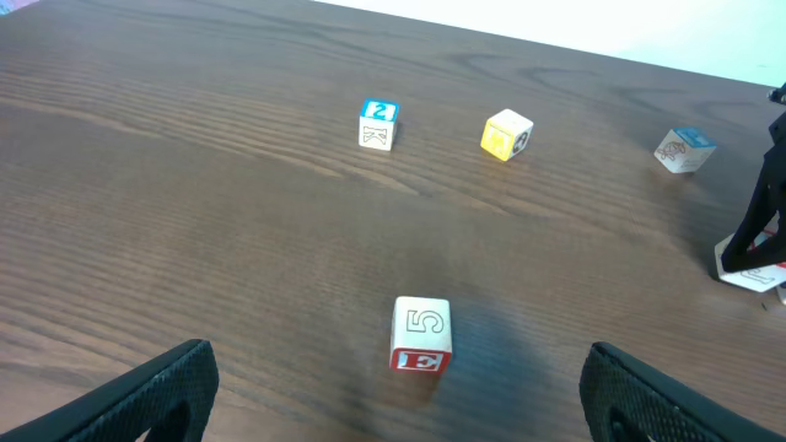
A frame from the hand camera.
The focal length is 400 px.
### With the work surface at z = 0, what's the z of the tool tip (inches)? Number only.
5.0

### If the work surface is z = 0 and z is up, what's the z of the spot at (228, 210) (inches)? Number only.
0.0

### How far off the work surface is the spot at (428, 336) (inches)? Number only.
1.2

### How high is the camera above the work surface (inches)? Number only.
8.6

